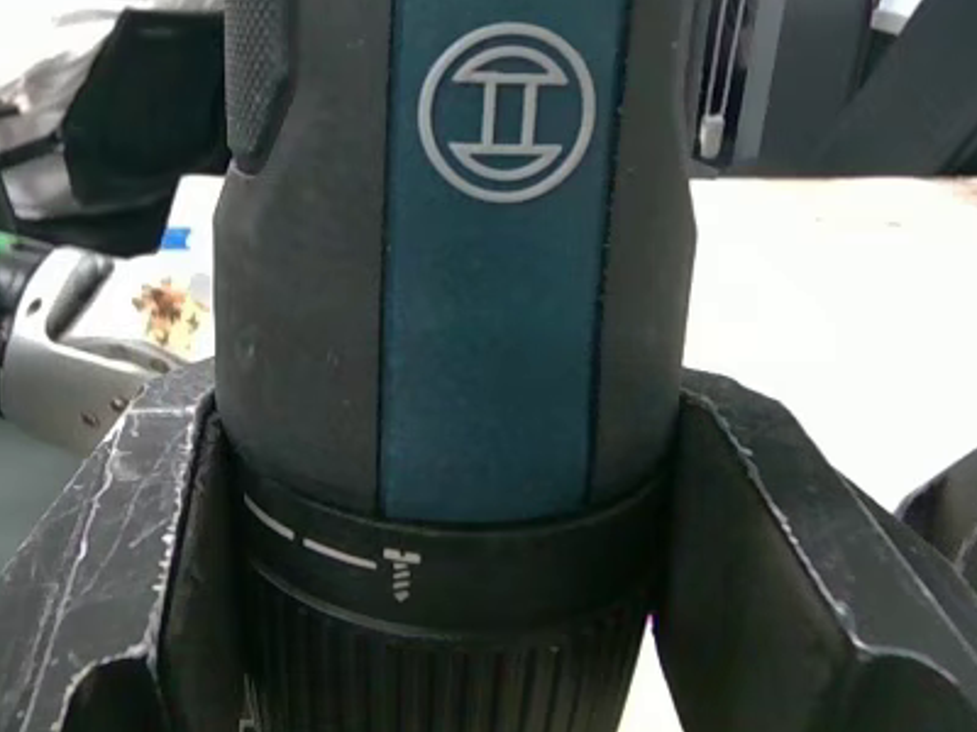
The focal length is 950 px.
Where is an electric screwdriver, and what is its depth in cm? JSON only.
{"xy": [455, 215], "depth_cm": 6.4}
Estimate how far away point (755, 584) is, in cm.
6.5
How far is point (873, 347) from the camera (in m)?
0.456
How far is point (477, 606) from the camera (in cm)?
7.2
